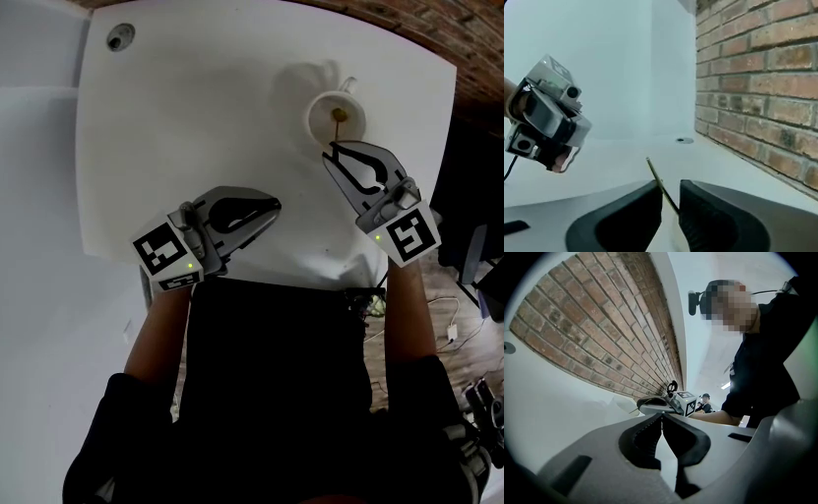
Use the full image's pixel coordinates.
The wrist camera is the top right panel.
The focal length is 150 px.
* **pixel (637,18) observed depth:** 65.3 cm
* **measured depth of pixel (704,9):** 50.1 cm
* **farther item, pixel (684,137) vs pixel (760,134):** pixel (684,137)
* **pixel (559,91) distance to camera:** 20.9 cm
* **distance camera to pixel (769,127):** 31.7 cm
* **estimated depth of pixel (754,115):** 36.0 cm
